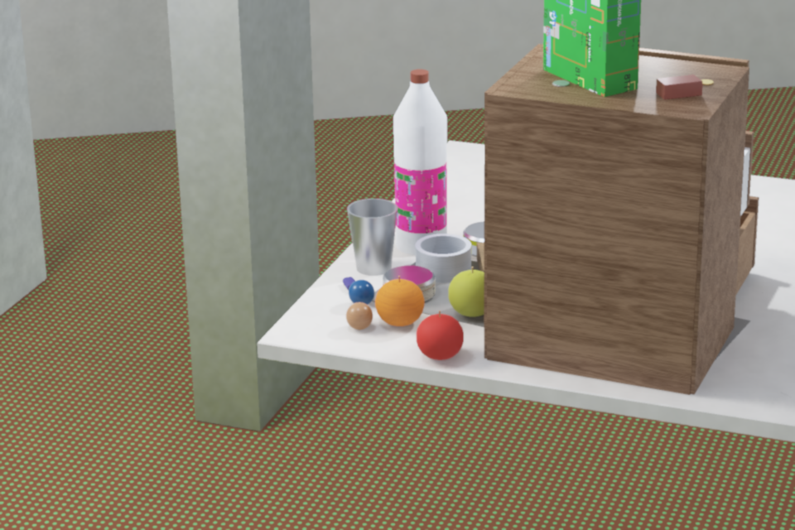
How far away from the viewer does the block near (679, 87) sit? -> Estimated at 2.76 meters.
How far away from the viewer does the spot at (365, 330) sit? -> Estimated at 3.07 meters.
How far away from the viewer does the cup near (373, 234) sit? -> Estimated at 3.21 meters.
How far away from the viewer does the ball near (361, 291) sit? -> Estimated at 3.12 meters.
How far away from the viewer does the spot at (662, 12) sit? -> Estimated at 6.44 meters.
How far away from the viewer does the spot at (500, 319) sit? -> Estimated at 2.93 meters.
